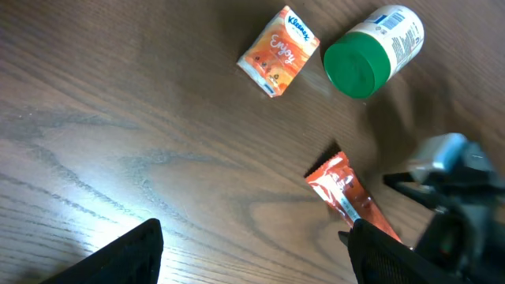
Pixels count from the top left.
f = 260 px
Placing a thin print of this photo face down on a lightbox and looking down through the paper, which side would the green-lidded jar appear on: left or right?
left

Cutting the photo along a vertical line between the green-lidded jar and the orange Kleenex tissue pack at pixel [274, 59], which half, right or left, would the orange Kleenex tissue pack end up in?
left

